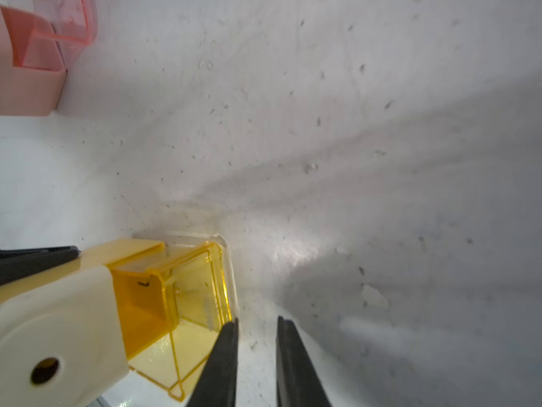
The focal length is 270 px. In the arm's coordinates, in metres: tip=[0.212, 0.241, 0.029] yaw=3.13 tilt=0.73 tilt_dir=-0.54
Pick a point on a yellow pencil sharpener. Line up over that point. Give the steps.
Yellow pencil sharpener: at (37, 343)
Spot straight below the gripper: (285, 313)
Offset right in the image ≈ -0.060 m
Offset up in the image ≈ -0.002 m
Image right, in the arm's axes = (cos(yaw), sin(yaw)) = (cos(3.13), sin(3.13)) = (-1.000, 0.012)
Image up, in the arm's axes = (-sin(yaw), cos(yaw)) = (-0.012, -1.000)
Move = offset right · image right + offset up · image up = -0.060 · (-1.000, 0.012) + (-0.002) · (-0.012, -1.000) = (0.060, 0.001) m
Goal = tip + move = (0.212, 0.241) + (0.060, 0.001) = (0.272, 0.242) m
Length of the move = √(0.060² + 0.001²) = 0.060 m
Lined up to begin with (within 0.02 m)? 0.060 ≥ 0.02, so no
